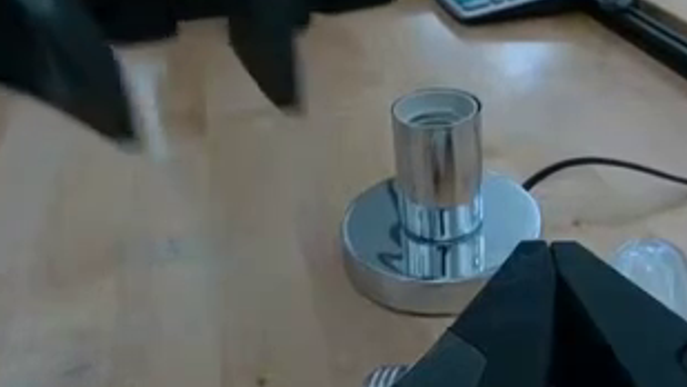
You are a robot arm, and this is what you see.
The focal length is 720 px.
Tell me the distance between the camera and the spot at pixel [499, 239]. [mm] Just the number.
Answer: 345
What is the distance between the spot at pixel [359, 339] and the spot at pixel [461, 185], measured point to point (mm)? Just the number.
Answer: 80
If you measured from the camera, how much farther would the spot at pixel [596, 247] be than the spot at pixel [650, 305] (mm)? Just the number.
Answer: 266
